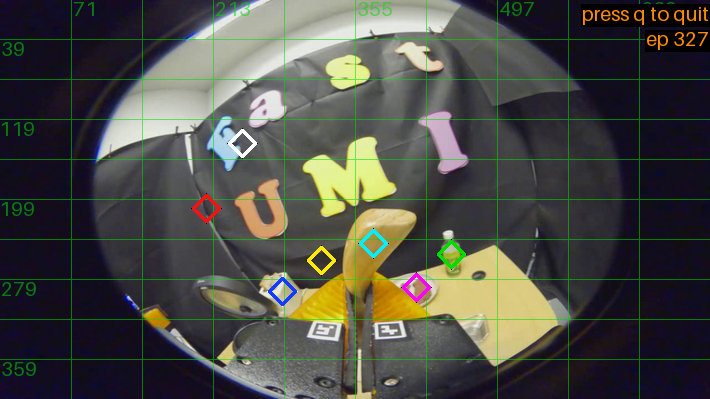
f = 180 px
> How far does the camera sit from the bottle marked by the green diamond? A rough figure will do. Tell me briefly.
I'd say 20 inches.
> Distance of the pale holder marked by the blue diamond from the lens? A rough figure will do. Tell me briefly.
23 inches, roughly.
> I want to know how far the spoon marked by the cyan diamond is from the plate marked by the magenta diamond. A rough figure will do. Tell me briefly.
I'd say 24 inches.
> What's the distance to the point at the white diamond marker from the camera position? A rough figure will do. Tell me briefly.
Its depth is about 30 inches.
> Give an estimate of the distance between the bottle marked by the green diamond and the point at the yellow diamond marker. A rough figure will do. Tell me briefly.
Just about 24 inches.
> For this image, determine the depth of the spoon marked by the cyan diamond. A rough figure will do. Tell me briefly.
The depth is 4 inches.
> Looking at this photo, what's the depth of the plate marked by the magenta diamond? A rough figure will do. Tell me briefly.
Estimated at 22 inches.
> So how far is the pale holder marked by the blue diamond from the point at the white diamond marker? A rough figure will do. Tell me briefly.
Approximately 33 inches.
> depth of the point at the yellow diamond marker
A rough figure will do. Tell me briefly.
About 33 inches.
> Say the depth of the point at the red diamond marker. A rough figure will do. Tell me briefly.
28 inches from the camera.
